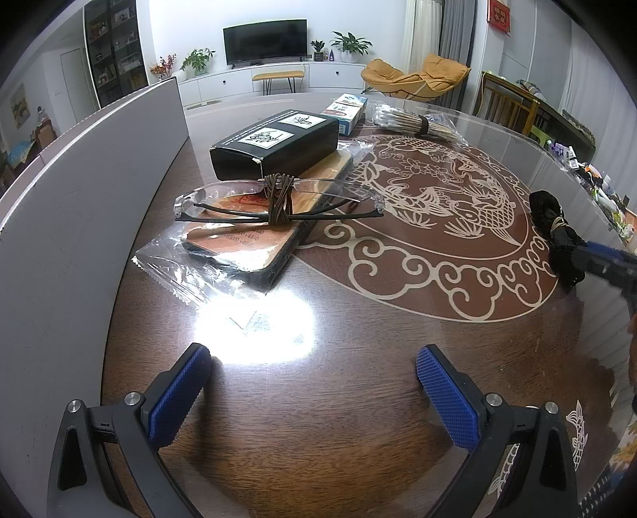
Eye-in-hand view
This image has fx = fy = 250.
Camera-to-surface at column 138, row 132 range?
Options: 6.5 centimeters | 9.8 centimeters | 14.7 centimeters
14.7 centimeters
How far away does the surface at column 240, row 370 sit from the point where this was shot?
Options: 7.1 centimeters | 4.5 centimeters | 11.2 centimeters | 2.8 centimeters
11.2 centimeters
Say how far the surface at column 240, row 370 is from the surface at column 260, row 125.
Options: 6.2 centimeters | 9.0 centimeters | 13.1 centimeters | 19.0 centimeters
19.0 centimeters
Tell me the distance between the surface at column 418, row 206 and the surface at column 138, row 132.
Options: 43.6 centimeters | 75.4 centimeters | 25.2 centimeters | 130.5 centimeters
25.2 centimeters
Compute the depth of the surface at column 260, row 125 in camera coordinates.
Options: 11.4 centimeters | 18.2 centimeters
18.2 centimeters
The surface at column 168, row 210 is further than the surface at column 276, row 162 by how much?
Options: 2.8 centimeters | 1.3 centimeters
2.8 centimeters
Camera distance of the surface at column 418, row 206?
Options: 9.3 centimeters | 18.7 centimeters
18.7 centimeters
